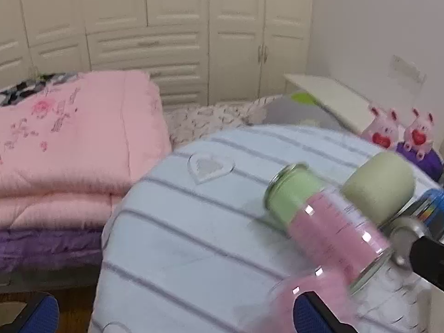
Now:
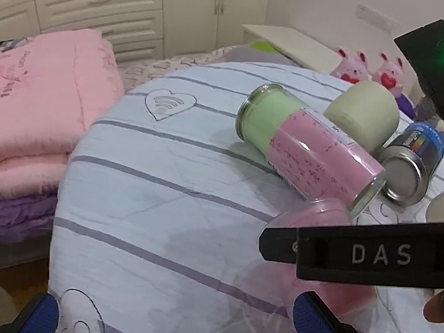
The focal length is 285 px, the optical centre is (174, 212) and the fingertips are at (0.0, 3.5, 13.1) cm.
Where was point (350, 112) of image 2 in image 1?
[367, 185]
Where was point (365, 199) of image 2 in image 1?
[370, 272]
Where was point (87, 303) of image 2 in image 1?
out of view
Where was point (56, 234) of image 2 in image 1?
[103, 276]
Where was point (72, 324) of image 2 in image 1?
out of view
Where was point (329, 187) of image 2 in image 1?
[337, 261]
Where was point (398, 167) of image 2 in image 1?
[406, 237]
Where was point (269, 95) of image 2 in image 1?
[294, 175]
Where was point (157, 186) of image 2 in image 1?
[192, 244]
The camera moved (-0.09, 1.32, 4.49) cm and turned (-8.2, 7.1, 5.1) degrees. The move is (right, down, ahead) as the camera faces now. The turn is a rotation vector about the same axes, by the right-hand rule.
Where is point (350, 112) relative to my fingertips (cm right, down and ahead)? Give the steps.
Match in image 1: (367, 185)
Lens distortion: large, but it has little effect on this depth
Corrected for the turn = (367, 185) rotated by (8.2, -7.1, -5.1) degrees = (319, 131)
Shift in x = 319 - 350 = -31 px
Pixels from centre = 319 - 174 = 145 px
Depth = (focal length * move right - pixels from centre * move ahead) / shift = (285 * (-0.09) - 145 * 4.49) / (-31) = (-25.65 - 651.05) / (-31) = -676.7 / (-31) = 21.8 cm
Right of the camera ≈ 16.5 cm
Down from the camera ≈ -9.3 cm
From the fingertips = (right, down, depth) - fingertips = (16.5, -9.3, 21.8) - (0.0, 3.5, 13.1) = (16.5, -12.8, 8.7) cm
Between the fingers? no
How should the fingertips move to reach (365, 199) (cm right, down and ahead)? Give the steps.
Match in image 1: (370, 272)
Lens distortion: too large to triangulate
Estimated depth ≈ 17.4 cm
Right of the camera ≈ 13.9 cm
Down from the camera ≈ -1.0 cm
From the fingertips = (right, down, depth) - fingertips = (13.9, -1.0, 17.4) - (0.0, 3.5, 13.1) = (13.9, -4.5, 4.3) cm
Between the fingers? no
